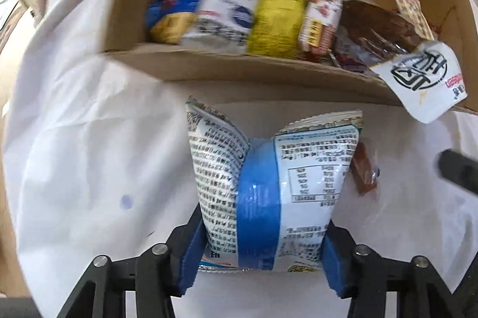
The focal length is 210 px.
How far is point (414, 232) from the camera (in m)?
0.149
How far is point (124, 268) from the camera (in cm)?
6.3
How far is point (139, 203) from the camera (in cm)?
11.9
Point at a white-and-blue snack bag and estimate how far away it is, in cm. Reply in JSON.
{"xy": [269, 197], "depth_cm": 8.5}
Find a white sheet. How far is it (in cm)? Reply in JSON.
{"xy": [96, 133], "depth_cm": 11.8}
